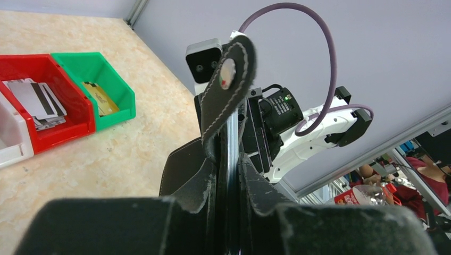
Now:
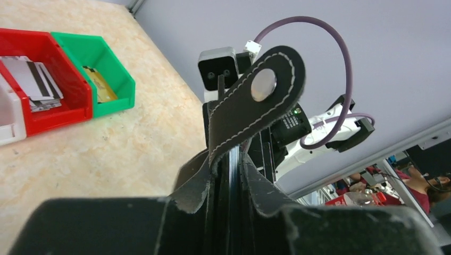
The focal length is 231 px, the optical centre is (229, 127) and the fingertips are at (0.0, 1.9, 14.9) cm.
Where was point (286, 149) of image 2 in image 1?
[281, 138]
